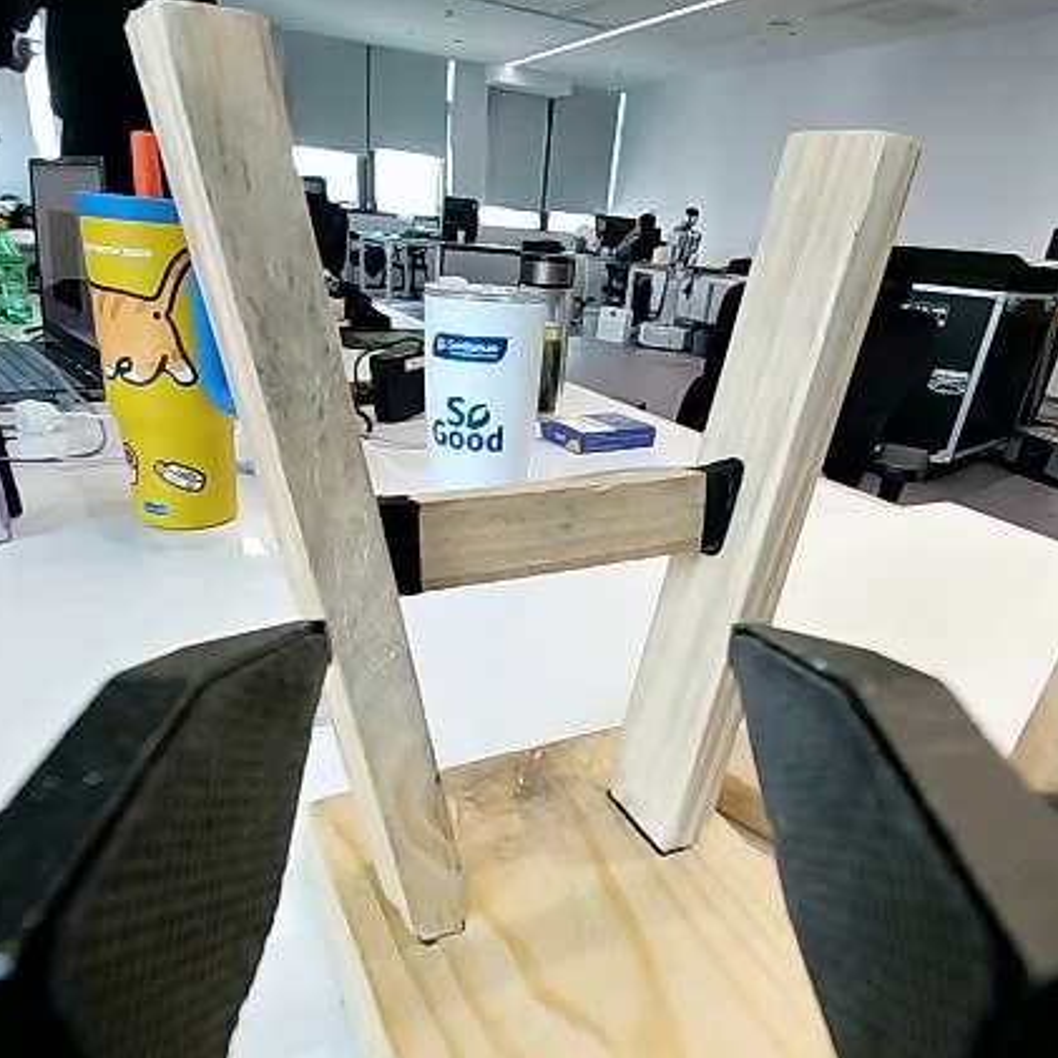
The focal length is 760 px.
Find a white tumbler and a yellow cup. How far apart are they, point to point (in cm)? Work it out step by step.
White tumbler: at (486, 330), depth ≈ 50.6 cm
Yellow cup: at (179, 436), depth ≈ 51.6 cm
Difference across the image ≈ 21.9 cm
Depth difference = 51.6 - 50.6 = 1.0 cm
Distance = √(difference across the image² + depth difference²) = √(21.9² + 1.0²) = 21.9 cm
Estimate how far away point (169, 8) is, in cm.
12.8
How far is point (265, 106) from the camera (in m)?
0.138
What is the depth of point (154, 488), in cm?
53.2
